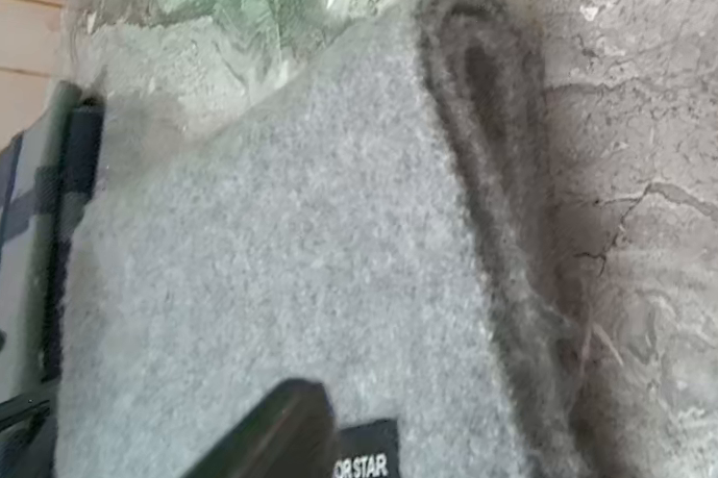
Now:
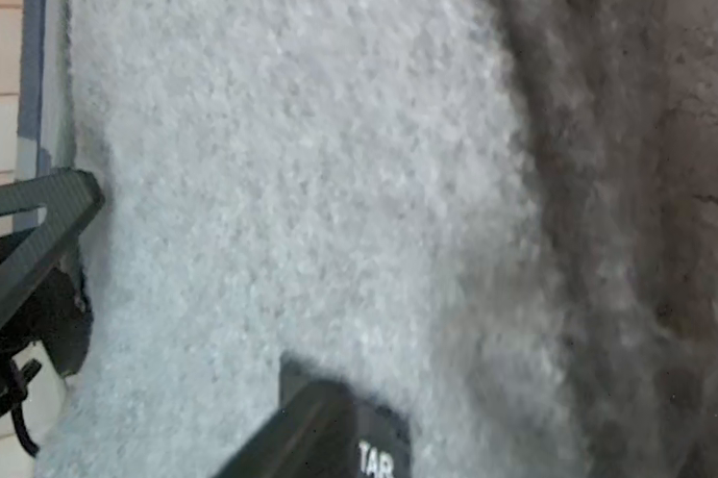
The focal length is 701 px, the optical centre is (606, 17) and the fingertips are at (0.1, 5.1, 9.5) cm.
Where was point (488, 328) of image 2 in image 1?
[447, 322]
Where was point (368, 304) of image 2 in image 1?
[365, 359]
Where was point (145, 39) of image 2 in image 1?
[164, 240]
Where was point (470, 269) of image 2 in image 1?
[436, 291]
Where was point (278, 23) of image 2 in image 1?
[299, 183]
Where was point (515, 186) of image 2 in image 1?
[459, 227]
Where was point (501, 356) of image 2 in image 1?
[456, 336]
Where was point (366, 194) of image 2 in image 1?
[362, 283]
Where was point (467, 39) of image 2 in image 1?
[430, 148]
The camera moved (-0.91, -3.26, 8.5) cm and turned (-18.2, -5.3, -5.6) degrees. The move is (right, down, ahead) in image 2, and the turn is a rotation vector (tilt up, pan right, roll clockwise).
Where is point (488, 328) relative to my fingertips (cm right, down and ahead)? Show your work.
In image 1: (447, 322)
Lens distortion: small
Corrected for the turn = (447, 322) rotated by (18.2, 5.3, 5.6) degrees = (508, 68)
Disparity in y = 68 − 328 = -260 px
Pixels from centre = 68 − 17 = 51 px
Depth = (focal length × move down − pixels from centre × move ahead) / disparity = (701 × (-3.26) − 51 × 8.5) / (-260) = (-2285.26 − 433.5) / (-260) = -2718.76 / (-260) = 10.5 cm
Right of the camera ≈ -1.8 cm
Down from the camera ≈ 4.3 cm
From the fingertips = (right, down, depth) − fingertips = (-1.8, 4.3, 10.5) − (0.1, 5.1, 9.5) = (-1.9, -0.8, 1.0) cm
Would the fingertips close on that exact spot? maybe
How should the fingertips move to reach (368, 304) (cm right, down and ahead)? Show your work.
In image 1: (365, 359)
Lens distortion: small
Corrected for the turn = (365, 359) rotated by (18.2, 5.3, 5.6) degrees = (435, 89)
Disparity in y = 89 − 304 = -215 px
Pixels from centre = 89 − 17 = 72 px
Depth = (focal length × move down − pixels from centre × move ahead) / disparity = (701 × (-3.26) − 72 × 8.5) / (-215) = (-2285.26 − 612) / (-215) = -2897.26 / (-215) = 13.5 cm
Right of the camera ≈ -4.6 cm
Down from the camera ≈ 5.2 cm
From the fingertips = (right, down, depth) − fingertips = (-4.6, 5.2, 13.5) − (0.1, 5.1, 9.5) = (-4.7, 0.1, 4.0) cm
Would the fingertips close on that exact spot? no
